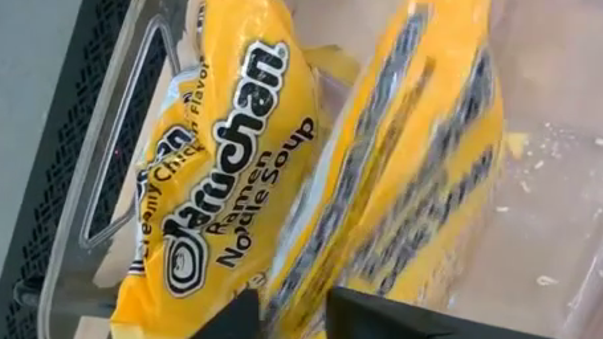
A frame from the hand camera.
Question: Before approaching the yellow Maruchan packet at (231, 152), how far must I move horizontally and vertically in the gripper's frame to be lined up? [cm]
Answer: 1.7 left, then 3.4 up

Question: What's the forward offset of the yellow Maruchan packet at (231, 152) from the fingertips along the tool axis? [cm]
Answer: 3.7

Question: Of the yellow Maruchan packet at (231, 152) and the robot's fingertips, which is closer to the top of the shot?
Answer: the yellow Maruchan packet at (231, 152)

